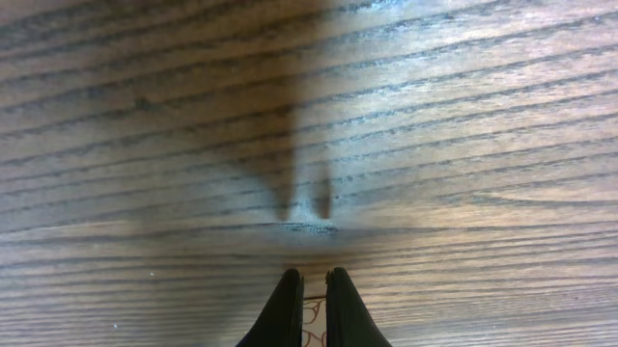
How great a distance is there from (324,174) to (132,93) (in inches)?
2.29

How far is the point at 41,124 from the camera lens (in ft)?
0.279

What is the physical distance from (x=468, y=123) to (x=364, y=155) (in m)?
0.032

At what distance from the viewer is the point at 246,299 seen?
0.421ft

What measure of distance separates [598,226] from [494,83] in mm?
82

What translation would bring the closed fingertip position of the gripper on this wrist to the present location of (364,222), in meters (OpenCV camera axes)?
(0.020, -0.017, 0.015)

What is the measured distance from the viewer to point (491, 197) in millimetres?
108

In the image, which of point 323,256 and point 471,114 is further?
point 323,256

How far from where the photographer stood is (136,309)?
127 mm

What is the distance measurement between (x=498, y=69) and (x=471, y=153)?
26mm

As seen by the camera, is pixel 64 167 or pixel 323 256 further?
pixel 323 256

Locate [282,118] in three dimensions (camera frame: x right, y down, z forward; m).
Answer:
(-0.008, -0.016, 0.088)

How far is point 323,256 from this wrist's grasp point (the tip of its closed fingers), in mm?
24

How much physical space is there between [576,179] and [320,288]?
0.101m

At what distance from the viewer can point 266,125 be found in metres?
0.089

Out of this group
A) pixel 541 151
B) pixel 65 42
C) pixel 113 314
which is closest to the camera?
pixel 65 42

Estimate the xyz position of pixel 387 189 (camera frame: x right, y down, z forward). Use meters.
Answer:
(0.025, 0.005, 0.104)

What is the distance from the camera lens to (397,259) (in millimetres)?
122

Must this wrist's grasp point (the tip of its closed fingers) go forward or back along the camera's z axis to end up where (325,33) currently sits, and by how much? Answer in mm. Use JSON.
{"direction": "back", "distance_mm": 18}

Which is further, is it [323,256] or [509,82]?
[323,256]

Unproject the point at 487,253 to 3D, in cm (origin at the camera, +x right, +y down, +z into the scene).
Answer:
(7.0, 3.1, 12.3)

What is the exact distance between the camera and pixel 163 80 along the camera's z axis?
8.1cm

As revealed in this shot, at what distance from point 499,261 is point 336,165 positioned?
3.29 inches

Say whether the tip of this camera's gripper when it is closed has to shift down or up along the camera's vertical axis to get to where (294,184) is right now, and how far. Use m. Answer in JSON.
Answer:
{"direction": "up", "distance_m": 0.030}

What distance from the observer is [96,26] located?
73 millimetres

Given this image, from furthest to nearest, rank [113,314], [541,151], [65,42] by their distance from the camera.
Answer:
[113,314] → [541,151] → [65,42]

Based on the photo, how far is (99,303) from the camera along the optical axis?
0.124m
